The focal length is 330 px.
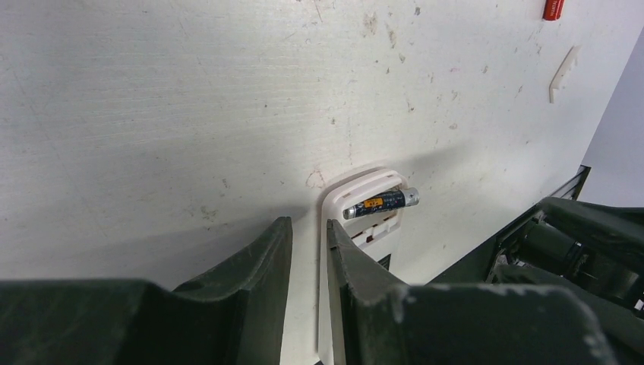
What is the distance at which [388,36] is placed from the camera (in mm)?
152

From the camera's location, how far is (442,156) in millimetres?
232

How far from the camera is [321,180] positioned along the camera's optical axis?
160 mm

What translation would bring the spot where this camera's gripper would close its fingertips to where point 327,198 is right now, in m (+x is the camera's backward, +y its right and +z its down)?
(-0.011, 0.009, -0.011)

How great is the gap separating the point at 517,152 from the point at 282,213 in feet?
0.96

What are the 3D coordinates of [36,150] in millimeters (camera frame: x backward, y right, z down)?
(-85, -74, -9)

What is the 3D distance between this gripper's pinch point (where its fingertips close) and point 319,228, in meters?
0.02

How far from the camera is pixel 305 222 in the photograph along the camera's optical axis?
0.538ft

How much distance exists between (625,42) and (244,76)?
0.58 metres

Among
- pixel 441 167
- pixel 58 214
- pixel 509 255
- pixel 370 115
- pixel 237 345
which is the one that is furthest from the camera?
pixel 509 255

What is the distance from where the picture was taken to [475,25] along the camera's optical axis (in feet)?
0.64

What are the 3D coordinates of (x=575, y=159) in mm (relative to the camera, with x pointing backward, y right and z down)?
(-539, 423, -45)

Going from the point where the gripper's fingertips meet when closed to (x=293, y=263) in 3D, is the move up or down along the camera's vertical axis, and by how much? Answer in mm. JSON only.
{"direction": "down", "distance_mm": 23}

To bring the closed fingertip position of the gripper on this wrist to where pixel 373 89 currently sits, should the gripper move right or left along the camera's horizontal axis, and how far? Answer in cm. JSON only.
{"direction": "right", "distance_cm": 3.1}

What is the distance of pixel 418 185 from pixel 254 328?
0.18 meters

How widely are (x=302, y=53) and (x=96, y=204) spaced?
87 mm

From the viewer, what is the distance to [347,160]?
16.7cm

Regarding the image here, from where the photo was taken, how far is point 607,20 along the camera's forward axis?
36.2cm

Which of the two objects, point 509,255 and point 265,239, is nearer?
point 265,239

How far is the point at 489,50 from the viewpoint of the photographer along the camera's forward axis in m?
0.22

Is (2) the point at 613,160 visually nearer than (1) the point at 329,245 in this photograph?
No

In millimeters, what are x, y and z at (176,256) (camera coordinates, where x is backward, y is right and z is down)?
(-124, -54, 26)

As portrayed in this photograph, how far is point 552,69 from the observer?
1.017ft

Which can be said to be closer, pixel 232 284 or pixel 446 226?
pixel 232 284

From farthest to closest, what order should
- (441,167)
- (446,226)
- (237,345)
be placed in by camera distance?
(446,226) > (441,167) > (237,345)

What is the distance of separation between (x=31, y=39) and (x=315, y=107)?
3.60 inches

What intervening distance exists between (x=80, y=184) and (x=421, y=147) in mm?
178
